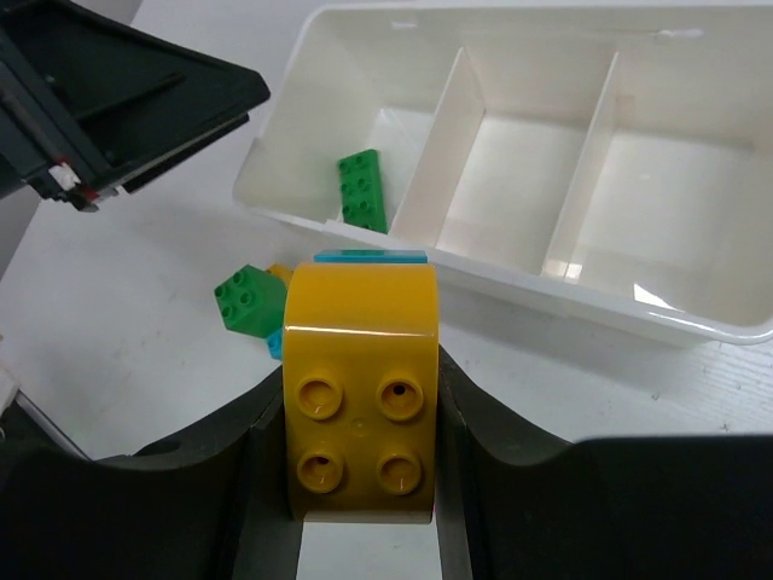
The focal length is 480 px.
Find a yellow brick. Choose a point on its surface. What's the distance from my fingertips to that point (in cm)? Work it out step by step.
Where the fingertips would meet: pixel (372, 355), depth ≈ 14.9 cm
Yellow brick: pixel (360, 320), depth ≈ 9.8 cm
Ahead = object depth − fingertip depth = 9.8 − 14.9 = -5.1 cm
Right of the fingertips ≈ -0.1 cm
Down from the fingertips ≈ -1.4 cm
Distance = √(ahead² + right² + down²) = √((-5.1)² + (-0.1)² + (-1.4)²) = 5.3 cm
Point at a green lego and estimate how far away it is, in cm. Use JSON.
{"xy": [358, 174], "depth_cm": 35.1}
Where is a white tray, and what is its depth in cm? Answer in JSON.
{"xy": [568, 109], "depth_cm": 29.5}
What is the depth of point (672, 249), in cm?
26.4
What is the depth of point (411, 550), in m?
0.286
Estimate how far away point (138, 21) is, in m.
0.561
